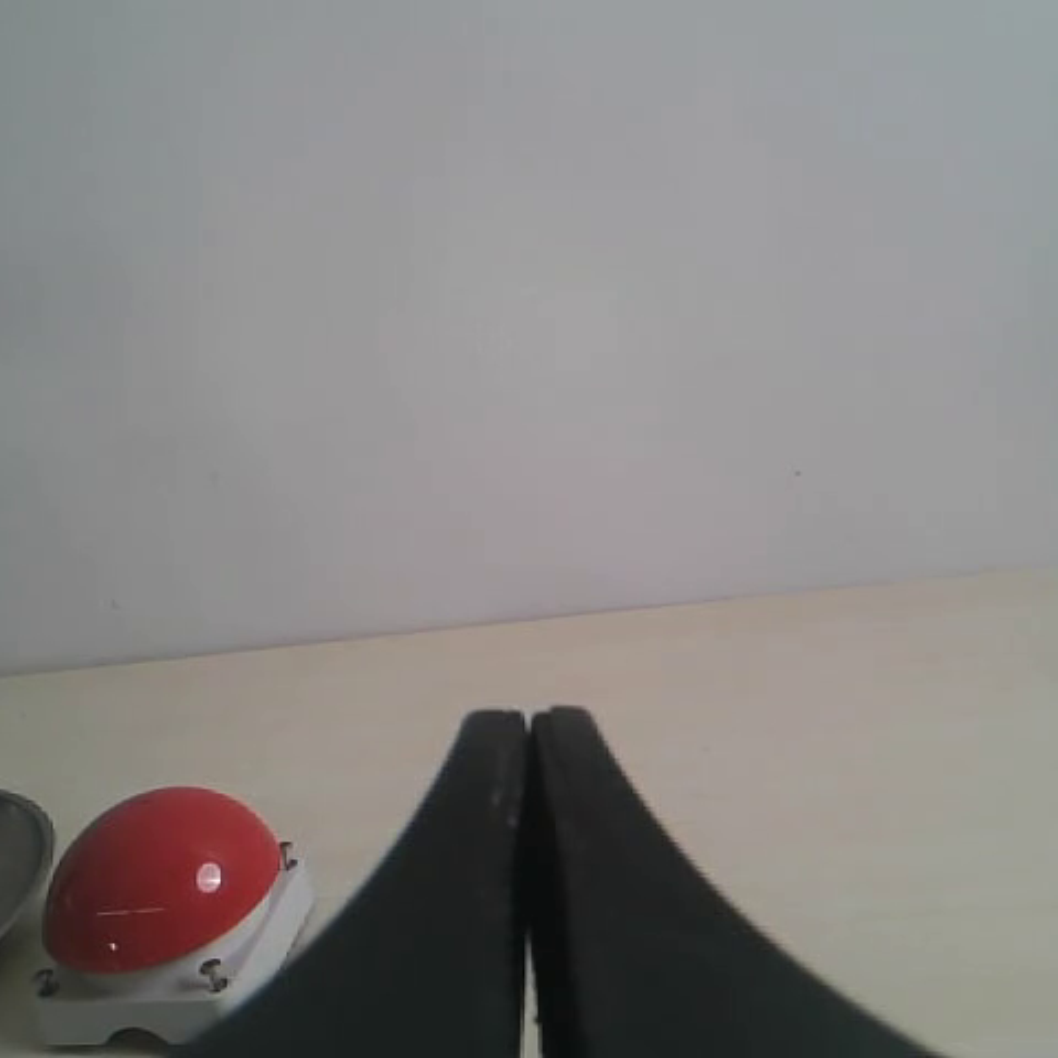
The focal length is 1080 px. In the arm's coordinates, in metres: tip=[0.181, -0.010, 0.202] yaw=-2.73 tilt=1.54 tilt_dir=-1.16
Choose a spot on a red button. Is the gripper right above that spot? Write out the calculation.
Red button: pixel (175, 865)
Spot straight below the gripper: below the image
Offset right in the image ≈ -0.155 m
Offset up in the image ≈ 0.230 m
Image right, in the arm's axes = (cos(yaw), sin(yaw)) = (cos(-2.73), sin(-2.73)) = (-0.916, -0.400)
Image up, in the arm's axes = (-sin(yaw), cos(yaw)) = (0.400, -0.916)
Move = offset right × image right + offset up × image up = -0.155 × (-0.916, -0.400) + 0.230 × (0.400, -0.916) = (0.234, -0.149) m
New position = tip + move = (0.181, -0.010) + (0.234, -0.149) = (0.415, -0.159) m
Length of the move = √(0.234² + (-0.149)²) = 0.277 m
Lined up (within 0.02 m)? 0.277 ≥ 0.02, so no
